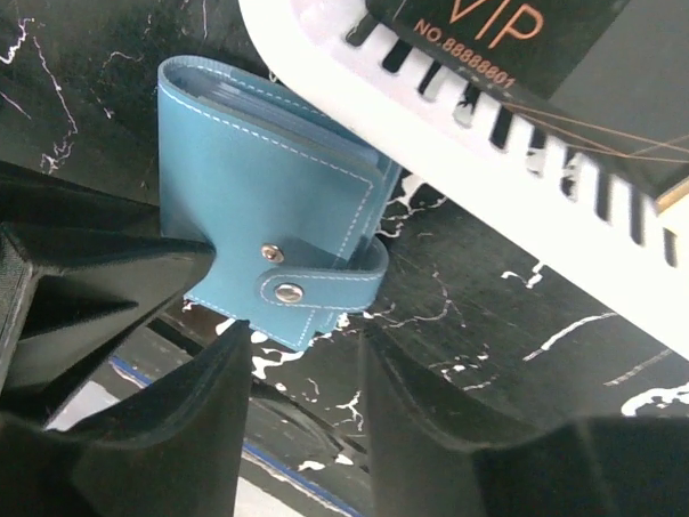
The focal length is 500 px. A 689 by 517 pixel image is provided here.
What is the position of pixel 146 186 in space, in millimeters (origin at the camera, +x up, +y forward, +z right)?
(29, 198, -81)

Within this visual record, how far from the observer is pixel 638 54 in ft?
0.335

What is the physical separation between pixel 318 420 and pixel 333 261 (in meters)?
0.159

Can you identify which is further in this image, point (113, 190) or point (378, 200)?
point (113, 190)

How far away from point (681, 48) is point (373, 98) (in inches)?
2.36

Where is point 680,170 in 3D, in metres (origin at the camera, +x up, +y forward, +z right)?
(0.020, 0.118, 0.077)

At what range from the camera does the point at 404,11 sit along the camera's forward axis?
0.104 metres

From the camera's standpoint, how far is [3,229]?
120 millimetres

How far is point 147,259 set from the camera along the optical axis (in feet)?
0.508

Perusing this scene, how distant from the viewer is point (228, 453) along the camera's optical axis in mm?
130

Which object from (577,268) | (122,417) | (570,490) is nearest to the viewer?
(570,490)

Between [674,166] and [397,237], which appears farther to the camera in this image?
[397,237]

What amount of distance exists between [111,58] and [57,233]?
0.066 metres

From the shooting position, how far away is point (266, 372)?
10.50 inches

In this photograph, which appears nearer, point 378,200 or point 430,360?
point 378,200

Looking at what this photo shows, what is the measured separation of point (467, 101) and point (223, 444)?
4.03 inches

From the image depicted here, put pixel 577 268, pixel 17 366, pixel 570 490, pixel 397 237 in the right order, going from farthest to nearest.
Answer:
pixel 397 237
pixel 17 366
pixel 577 268
pixel 570 490

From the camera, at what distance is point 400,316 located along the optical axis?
202 millimetres

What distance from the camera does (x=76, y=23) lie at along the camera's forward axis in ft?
0.512

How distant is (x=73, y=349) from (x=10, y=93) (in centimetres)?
11.1

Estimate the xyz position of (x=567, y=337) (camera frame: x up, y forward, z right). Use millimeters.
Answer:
(-28, 180, 79)

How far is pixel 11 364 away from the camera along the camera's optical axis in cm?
13.1

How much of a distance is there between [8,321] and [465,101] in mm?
124
